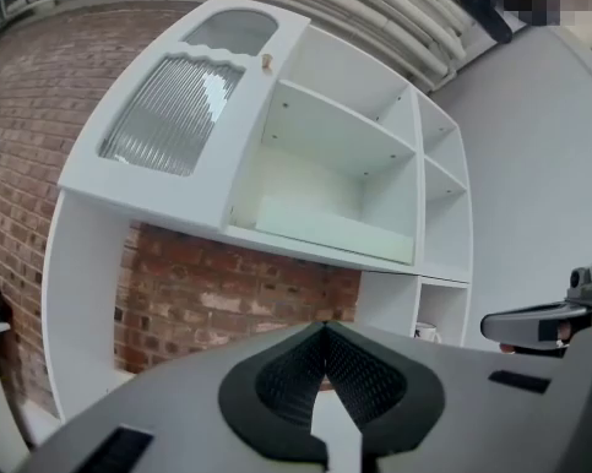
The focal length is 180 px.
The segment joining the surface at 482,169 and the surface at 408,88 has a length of 0.64 m.
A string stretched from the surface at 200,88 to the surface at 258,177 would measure 0.29 m.
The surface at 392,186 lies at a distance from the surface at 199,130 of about 0.48 m.
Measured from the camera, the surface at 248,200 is 0.51 m away.
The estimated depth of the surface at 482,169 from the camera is 0.65 m.
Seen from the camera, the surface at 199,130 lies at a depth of 0.25 m.
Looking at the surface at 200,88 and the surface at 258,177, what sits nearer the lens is the surface at 200,88.
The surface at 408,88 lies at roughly 0.46 m from the camera.
